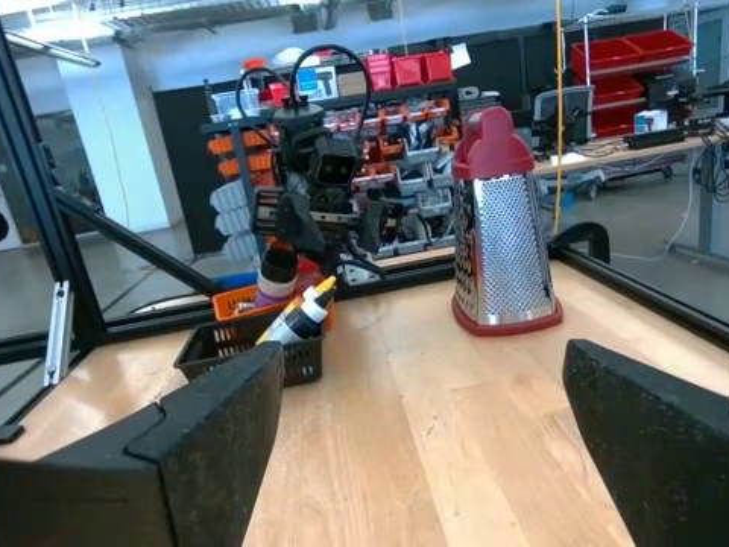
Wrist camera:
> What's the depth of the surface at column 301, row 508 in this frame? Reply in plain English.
The distance between the lens and the surface at column 301, row 508 is 353 mm.
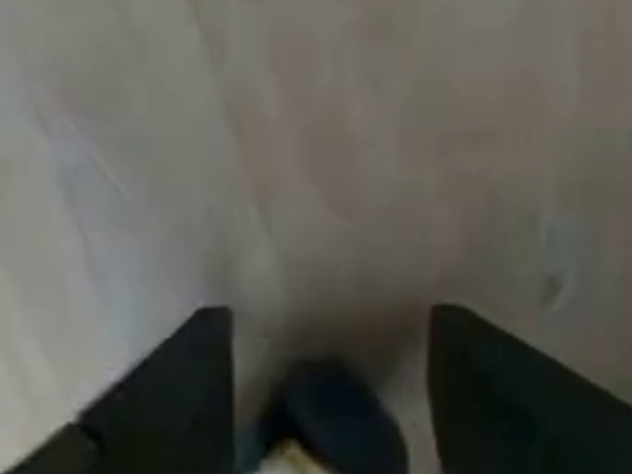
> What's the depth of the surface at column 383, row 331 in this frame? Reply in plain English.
The distance between the lens and the surface at column 383, row 331 is 106 mm.
